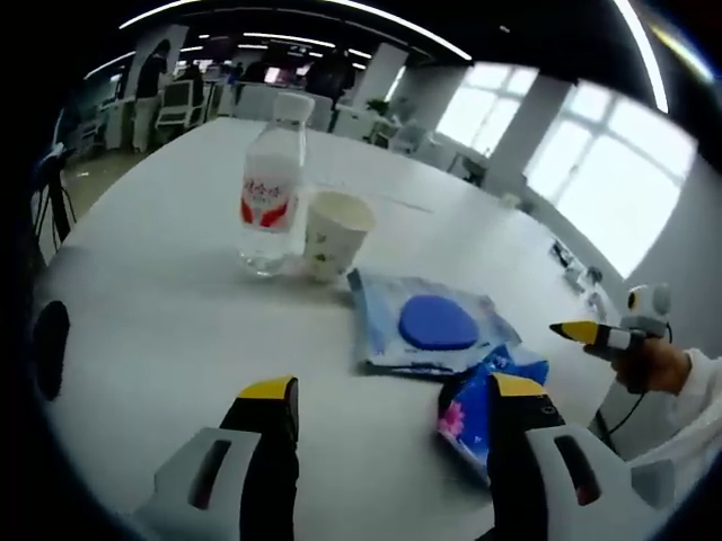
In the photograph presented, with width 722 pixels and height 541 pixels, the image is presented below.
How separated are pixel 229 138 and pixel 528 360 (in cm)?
83.3

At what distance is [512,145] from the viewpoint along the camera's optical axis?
242.9 centimetres

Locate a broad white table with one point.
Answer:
[157, 282]

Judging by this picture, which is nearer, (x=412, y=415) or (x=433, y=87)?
(x=412, y=415)

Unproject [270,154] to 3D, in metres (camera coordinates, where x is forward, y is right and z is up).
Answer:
(0.151, -0.088, 0.094)

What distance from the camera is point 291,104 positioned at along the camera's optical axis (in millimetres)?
133

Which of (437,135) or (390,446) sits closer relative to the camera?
(390,446)

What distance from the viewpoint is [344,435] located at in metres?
0.151

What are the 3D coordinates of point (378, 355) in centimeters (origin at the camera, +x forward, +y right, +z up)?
(20.5, -0.6, -6.9)

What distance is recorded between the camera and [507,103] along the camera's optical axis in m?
2.441

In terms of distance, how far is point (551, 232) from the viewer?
58.66 inches

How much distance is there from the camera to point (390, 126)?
9.230 feet

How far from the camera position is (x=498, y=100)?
2.566 metres

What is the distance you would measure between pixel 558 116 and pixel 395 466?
3319 millimetres

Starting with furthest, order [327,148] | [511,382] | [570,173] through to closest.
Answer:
[570,173] > [327,148] > [511,382]

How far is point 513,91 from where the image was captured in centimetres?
228.9

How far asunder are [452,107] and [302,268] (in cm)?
457.0

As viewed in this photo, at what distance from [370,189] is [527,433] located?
531mm
